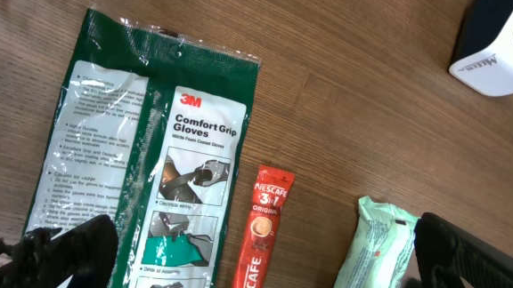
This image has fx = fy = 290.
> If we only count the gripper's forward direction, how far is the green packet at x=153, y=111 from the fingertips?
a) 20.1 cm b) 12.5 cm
b)
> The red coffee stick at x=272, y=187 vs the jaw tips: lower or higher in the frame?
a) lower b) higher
b)
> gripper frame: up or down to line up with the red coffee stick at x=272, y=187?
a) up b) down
b)
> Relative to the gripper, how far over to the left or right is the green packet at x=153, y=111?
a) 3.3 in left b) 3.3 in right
a)
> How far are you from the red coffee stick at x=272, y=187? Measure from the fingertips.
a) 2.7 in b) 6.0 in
b)
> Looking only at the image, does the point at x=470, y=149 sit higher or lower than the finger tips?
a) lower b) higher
b)
